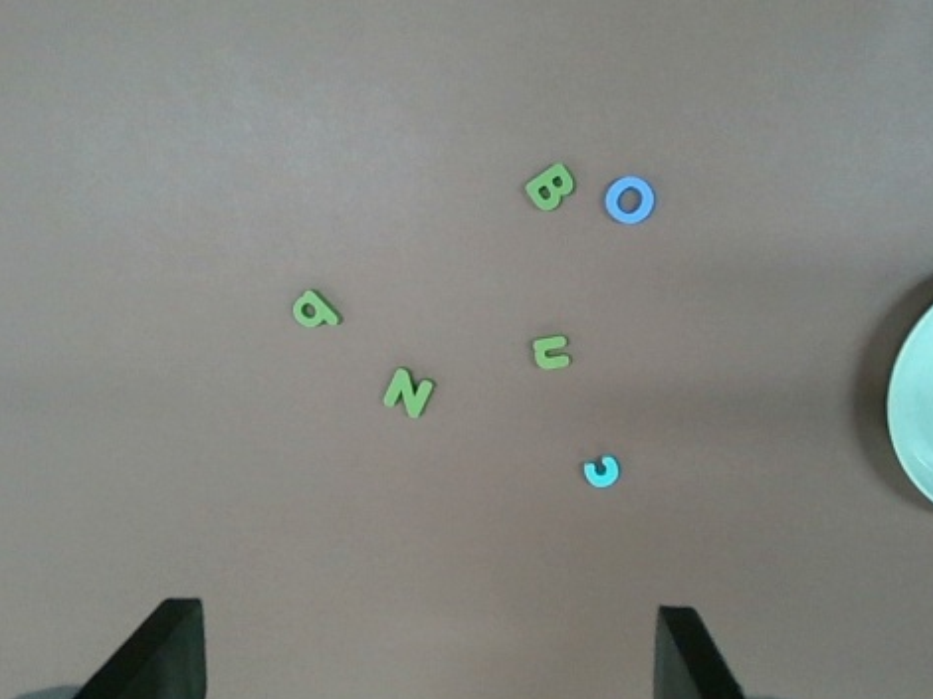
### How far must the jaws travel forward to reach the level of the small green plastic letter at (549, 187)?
39.7 cm

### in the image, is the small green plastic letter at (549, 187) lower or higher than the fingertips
higher

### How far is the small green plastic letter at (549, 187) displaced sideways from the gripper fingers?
5.9 cm to the right

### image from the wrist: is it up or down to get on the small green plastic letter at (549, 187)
up

